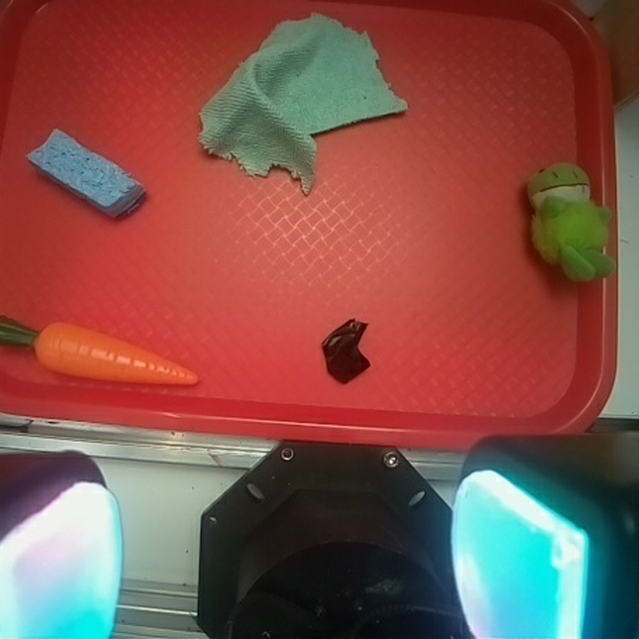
Q: Which appears later when sweeping across the photo from left to right, the green plush toy or the toy carrot?
A: the green plush toy
Q: If the robot shifts sideways to the camera's right, does it go away from or toward the sponge?
A: away from
Q: Is the pixel column number of the toy carrot lower than that of the image's centre column?
A: yes
Q: If x runs from the photo's left edge rightward, is the sponge's x minus the green plush toy's x negative?
A: yes
